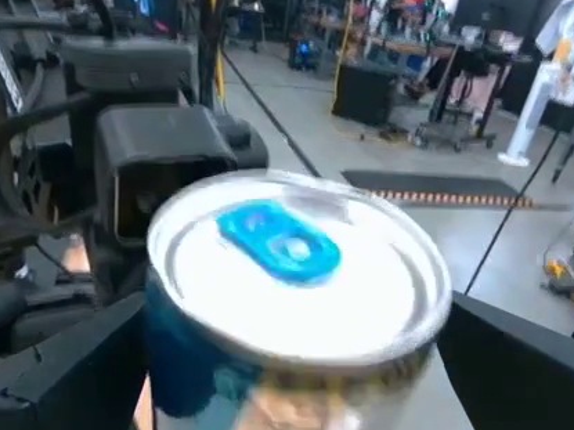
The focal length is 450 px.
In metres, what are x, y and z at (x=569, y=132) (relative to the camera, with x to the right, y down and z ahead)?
(2.843, -0.835, 4.752)

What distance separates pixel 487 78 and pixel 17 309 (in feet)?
16.32

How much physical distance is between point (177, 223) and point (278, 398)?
1.57 inches

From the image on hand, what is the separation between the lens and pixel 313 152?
3.73 metres

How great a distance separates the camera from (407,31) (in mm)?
4901

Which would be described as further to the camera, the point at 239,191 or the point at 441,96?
the point at 441,96

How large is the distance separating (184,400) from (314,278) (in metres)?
0.03

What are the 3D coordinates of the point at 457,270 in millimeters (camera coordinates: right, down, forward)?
(895, 295, 2433)

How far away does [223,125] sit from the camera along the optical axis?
0.625 ft

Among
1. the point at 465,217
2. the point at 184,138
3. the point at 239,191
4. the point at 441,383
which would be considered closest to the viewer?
the point at 239,191

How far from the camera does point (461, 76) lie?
15.053 ft

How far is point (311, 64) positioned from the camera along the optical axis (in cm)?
602.6

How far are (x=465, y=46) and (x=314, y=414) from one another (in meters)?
4.63

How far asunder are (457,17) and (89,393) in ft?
15.49

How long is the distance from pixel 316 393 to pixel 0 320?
0.404 feet

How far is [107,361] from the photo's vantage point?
0.08 meters

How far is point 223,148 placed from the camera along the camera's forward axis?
6.86 inches

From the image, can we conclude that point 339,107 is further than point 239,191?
Yes

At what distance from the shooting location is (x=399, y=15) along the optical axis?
193.30 inches

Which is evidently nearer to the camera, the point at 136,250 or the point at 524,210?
the point at 136,250

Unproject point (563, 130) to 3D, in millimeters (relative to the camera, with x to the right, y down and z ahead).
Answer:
(2792, -850, 4757)

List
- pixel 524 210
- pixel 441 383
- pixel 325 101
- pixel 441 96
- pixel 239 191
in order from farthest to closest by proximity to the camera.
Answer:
pixel 325 101 → pixel 441 96 → pixel 524 210 → pixel 441 383 → pixel 239 191

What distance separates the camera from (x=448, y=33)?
4.40m
